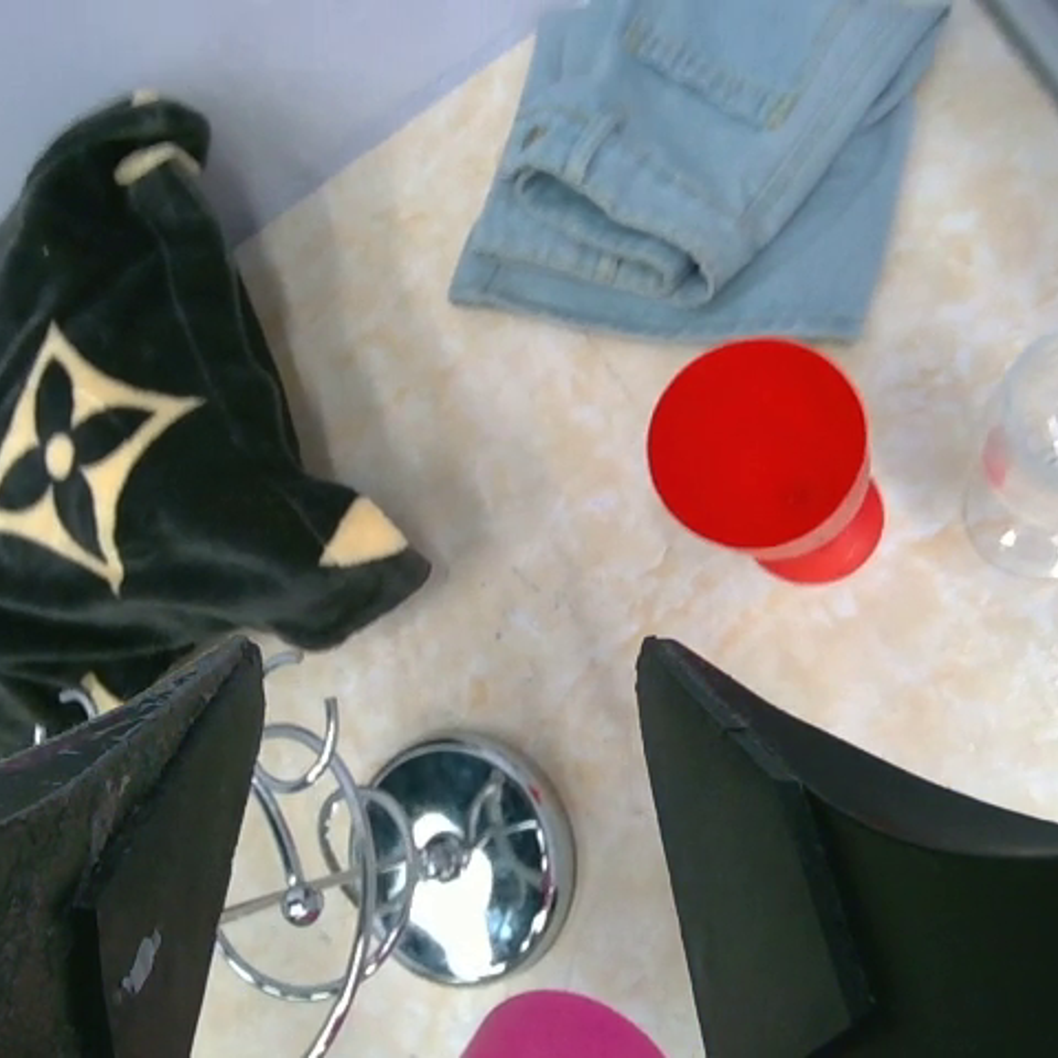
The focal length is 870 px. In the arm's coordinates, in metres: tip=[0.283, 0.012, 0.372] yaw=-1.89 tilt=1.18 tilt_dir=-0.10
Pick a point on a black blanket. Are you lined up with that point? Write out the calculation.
Black blanket: pixel (51, 494)
Going straight down, the gripper lands at: (776, 722)
Gap right in the image ~ -0.346 m
Gap up in the image ~ 0.122 m
Image right, in the arm's axes = (cos(yaw), sin(yaw)) = (cos(-1.89), sin(-1.89)) = (-0.314, -0.949)
Image up, in the arm's axes = (-sin(yaw), cos(yaw)) = (0.949, -0.314)
Move = gap right * image right + gap up * image up = -0.346 * (-0.314, -0.949) + 0.122 * (0.949, -0.314) = (0.224, 0.290) m
Target = tip + move = (0.283, 0.012) + (0.224, 0.290) = (0.507, 0.302) m
Distance to move = sqrt(0.224**2 + 0.290**2) = 0.366 m
Lined up (within 0.02 m)? 0.366 >= 0.02, so no
